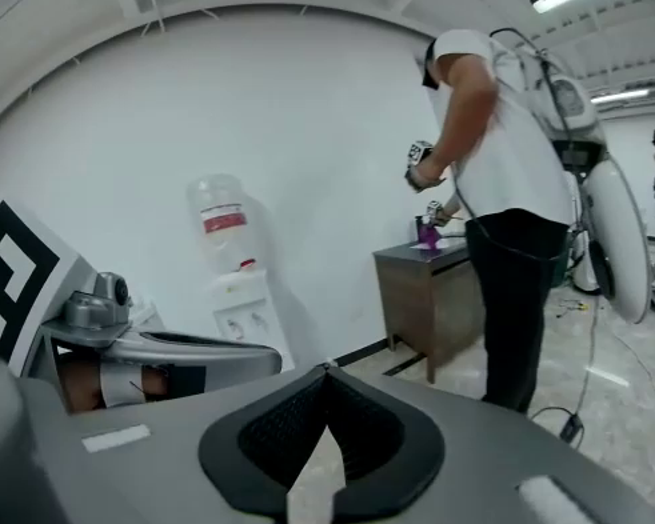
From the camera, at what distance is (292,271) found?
1138 mm

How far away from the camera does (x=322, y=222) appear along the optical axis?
114.8 centimetres

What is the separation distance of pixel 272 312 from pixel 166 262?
26.07 inches

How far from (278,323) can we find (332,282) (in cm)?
45.1

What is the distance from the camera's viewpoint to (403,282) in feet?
3.547

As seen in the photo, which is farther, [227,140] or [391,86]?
[391,86]

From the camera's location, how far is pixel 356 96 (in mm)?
1102

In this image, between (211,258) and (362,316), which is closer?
(211,258)

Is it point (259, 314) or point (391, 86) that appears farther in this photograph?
point (391, 86)

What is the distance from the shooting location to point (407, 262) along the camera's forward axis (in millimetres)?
1011

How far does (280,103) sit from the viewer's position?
985 millimetres

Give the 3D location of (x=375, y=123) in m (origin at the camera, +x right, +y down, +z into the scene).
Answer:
(0.315, -0.916, 1.160)

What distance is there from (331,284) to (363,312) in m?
0.306

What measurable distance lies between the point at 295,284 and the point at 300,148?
78.4cm

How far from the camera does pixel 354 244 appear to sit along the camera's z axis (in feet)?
4.014

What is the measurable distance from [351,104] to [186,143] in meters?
1.015

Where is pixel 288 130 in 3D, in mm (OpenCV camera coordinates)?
(-221, -754, 1022)

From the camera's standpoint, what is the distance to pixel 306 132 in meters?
1.051

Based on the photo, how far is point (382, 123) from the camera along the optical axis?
117.3cm

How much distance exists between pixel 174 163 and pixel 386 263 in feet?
4.362

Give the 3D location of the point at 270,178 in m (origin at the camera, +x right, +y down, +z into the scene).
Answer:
(-0.312, -0.459, 1.032)
